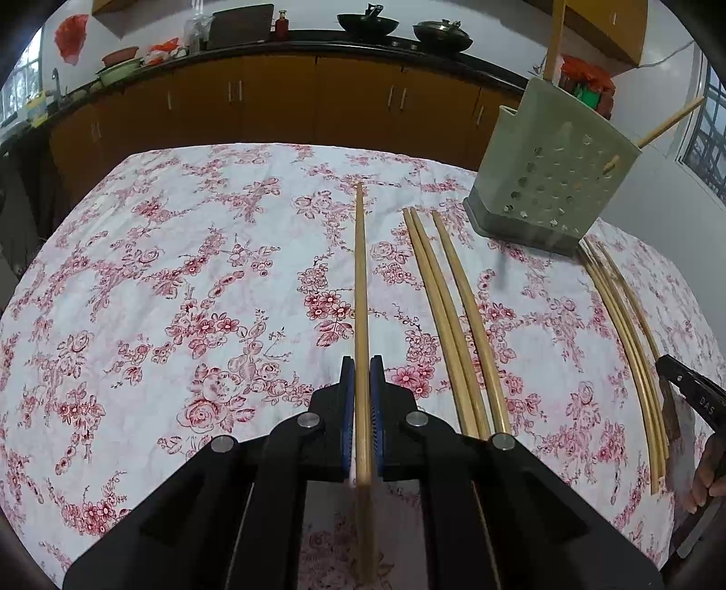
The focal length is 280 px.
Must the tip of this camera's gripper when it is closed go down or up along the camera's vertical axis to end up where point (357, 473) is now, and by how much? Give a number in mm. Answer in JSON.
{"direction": "down", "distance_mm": 40}

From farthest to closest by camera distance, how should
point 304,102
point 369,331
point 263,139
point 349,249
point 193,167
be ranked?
point 263,139, point 304,102, point 193,167, point 349,249, point 369,331

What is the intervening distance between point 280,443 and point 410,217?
0.194 meters

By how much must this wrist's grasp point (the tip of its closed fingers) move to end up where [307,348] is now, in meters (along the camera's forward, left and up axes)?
(0.005, 0.027, 0.008)

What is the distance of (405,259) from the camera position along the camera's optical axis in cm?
18.7

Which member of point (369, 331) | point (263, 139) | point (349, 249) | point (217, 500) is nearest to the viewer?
point (217, 500)

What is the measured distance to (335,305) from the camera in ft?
0.509

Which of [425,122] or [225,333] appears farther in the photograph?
[425,122]

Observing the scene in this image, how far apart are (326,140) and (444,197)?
1.195 metres

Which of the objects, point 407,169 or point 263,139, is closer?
point 407,169

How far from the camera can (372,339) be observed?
0.475 ft

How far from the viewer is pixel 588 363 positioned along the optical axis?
0.494 ft

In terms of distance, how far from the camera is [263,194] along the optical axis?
8.51 inches

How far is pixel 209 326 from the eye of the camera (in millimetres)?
133

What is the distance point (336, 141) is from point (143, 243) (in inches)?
50.15

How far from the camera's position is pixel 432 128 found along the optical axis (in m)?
1.151

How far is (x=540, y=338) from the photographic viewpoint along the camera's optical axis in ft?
0.524

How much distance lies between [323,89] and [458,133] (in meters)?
0.676

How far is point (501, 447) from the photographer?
0.061 meters

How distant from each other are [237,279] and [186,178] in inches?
6.50

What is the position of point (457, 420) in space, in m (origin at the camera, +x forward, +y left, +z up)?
(0.121, -0.046, -0.061)

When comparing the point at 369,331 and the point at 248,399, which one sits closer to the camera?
the point at 248,399

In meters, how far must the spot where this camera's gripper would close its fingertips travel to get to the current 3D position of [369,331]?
0.023

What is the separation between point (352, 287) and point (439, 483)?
0.411 ft

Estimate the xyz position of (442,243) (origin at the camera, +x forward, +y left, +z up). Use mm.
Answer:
(204, -61, 39)

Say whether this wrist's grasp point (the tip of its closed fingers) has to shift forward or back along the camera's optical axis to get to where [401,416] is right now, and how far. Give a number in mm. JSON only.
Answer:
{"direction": "back", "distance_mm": 52}

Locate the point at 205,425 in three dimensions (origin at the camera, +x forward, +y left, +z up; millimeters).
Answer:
(102, 71, -59)
